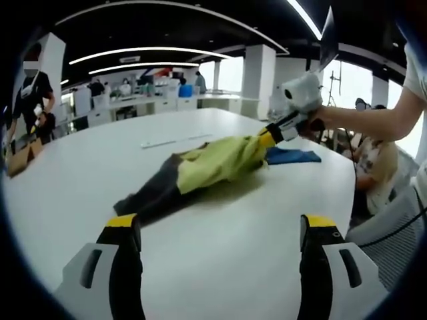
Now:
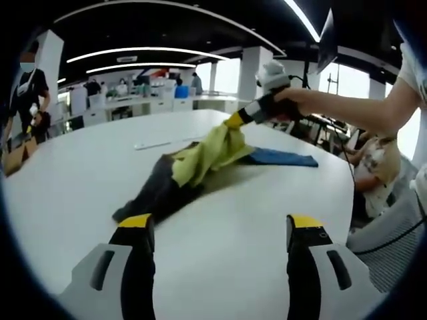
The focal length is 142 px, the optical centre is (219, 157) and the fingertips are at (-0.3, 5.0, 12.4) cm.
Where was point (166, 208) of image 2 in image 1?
[170, 205]
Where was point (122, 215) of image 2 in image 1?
[122, 208]
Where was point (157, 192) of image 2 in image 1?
[162, 188]
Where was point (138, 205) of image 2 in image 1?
[138, 201]
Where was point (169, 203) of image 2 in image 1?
[172, 200]
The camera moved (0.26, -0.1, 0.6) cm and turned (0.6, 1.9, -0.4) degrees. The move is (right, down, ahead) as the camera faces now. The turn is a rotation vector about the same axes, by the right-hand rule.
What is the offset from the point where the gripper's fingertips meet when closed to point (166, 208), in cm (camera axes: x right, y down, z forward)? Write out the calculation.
Same point in image 1: (170, 205)
Lens distortion: small
With the camera's turn undone = (170, 205) rotated by (-0.6, -1.9, 0.4) degrees = (164, 207)
Disparity in x = 164 − 166 = -2 px, too small to triangulate
Estimated depth ≈ 21.7 cm
Right of the camera ≈ -8.9 cm
Down from the camera ≈ 8.6 cm
Offset = (right, down, depth) − fingertips = (-8.9, 8.6, 21.7) − (-0.3, 5.0, 12.4) = (-8.6, 3.6, 9.3) cm
Would the fingertips close on that exact spot? no
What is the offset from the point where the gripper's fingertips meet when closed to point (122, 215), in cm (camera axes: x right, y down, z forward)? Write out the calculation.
Same point in image 1: (122, 208)
Lens distortion: too large to triangulate
Estimated depth ≈ 17.5 cm
Right of the camera ≈ -15.6 cm
Down from the camera ≈ 9.3 cm
Offset = (right, down, depth) − fingertips = (-15.6, 9.3, 17.5) − (-0.3, 5.0, 12.4) = (-15.3, 4.3, 5.1) cm
Would the fingertips close on that exact spot? no
